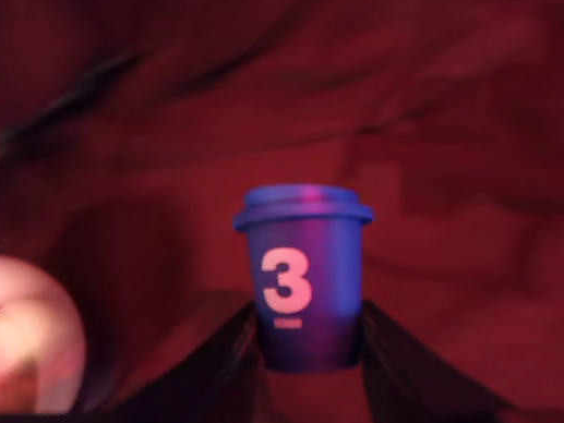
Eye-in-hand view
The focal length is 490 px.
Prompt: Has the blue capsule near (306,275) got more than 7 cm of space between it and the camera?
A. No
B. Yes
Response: B.

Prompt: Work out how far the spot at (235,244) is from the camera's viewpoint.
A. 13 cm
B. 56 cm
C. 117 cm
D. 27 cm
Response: D.

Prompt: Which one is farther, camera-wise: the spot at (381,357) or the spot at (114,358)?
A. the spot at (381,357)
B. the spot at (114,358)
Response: B.

